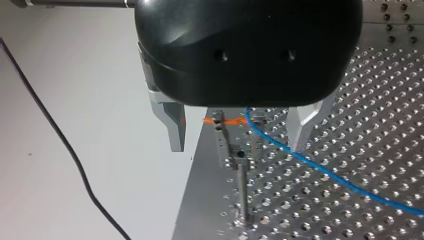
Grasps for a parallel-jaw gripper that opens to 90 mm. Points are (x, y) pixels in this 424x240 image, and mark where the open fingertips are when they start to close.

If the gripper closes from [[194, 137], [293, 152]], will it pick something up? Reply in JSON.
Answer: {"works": true}

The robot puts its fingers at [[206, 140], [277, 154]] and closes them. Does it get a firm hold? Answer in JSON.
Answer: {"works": true}

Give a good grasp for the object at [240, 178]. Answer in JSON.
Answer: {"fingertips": [[228, 174], [251, 113]]}

